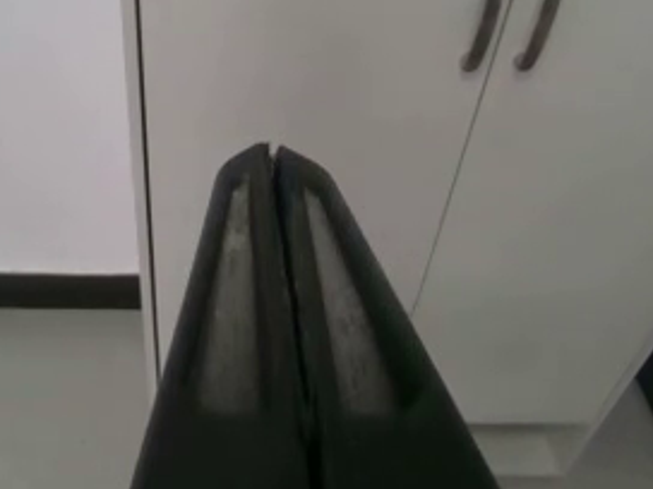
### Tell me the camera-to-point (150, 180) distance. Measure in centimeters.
66

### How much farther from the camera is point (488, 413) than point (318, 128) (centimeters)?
38

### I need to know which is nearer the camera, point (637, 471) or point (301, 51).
point (301, 51)

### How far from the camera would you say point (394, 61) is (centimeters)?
62

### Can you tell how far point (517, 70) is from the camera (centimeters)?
64

